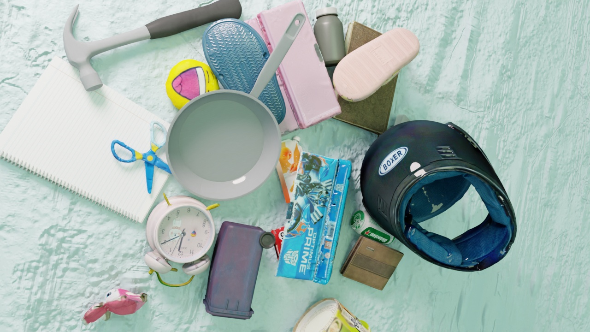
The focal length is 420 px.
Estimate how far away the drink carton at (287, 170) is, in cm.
84.3
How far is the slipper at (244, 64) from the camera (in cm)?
75.9
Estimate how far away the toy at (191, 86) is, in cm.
74.3
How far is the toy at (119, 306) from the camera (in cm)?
69.6
